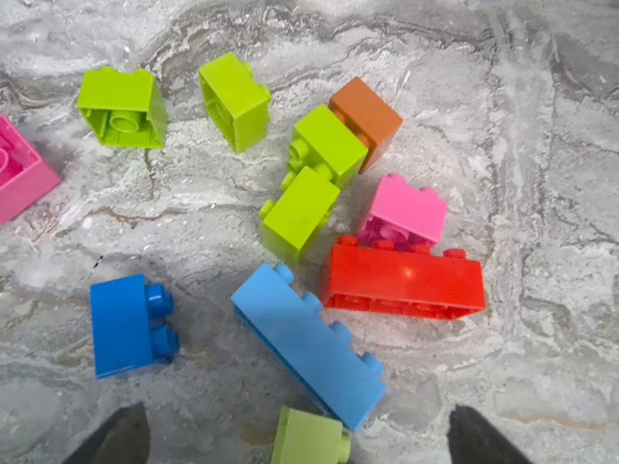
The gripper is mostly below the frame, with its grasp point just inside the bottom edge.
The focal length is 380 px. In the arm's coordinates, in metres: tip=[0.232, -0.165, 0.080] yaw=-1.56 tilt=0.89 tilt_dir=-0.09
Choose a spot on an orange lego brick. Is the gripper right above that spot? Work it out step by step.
Orange lego brick: at (360, 109)
Where the gripper would land: (283, 420)
Offset right in the image: about 0.036 m
Offset up in the image: about 0.125 m
Image right, in the arm's axes = (cos(yaw), sin(yaw)) = (cos(-1.56), sin(-1.56)) = (0.011, -1.000)
Image up, in the arm's axes = (-sin(yaw), cos(yaw)) = (1.000, 0.011)
Move = offset right * image right + offset up * image up = 0.036 * (0.011, -1.000) + 0.125 * (1.000, 0.011) = (0.125, -0.035) m
Target = tip + move = (0.232, -0.165) + (0.125, -0.035) = (0.357, -0.200) m
Length of the move = sqrt(0.125^2 + (-0.035)^2) = 0.130 m
Lined up (within 0.02 m)? 0.130 >= 0.02, so no
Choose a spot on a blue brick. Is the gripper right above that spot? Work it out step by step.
Blue brick: at (341, 379)
Where the gripper would land: (283, 420)
Offset right in the image: about 0.021 m
Offset up in the image: about 0.013 m
Image right, in the arm's axes = (cos(yaw), sin(yaw)) = (cos(-1.56), sin(-1.56)) = (0.011, -1.000)
Image up, in the arm's axes = (-sin(yaw), cos(yaw)) = (1.000, 0.011)
Move = offset right * image right + offset up * image up = 0.021 * (0.011, -1.000) + 0.013 * (1.000, 0.011) = (0.013, -0.021) m
Target = tip + move = (0.232, -0.165) + (0.013, -0.021) = (0.245, -0.186) m
Length of the move = sqrt(0.013^2 + (-0.021)^2) = 0.025 m
Lined up (within 0.02 m)? 0.025 >= 0.02, so no
